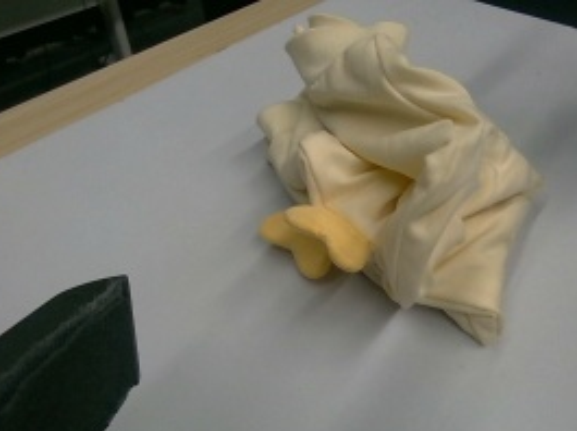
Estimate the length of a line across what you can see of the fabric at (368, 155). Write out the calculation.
Real size ≈ 17.1 cm
Opposite edges: (262, 115), (524, 215)
Size in pixels = √((524 − 262)² + (215 − 115)²) = 280 px
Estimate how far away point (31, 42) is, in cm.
178.3
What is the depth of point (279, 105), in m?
0.304
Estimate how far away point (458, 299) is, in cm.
23.2
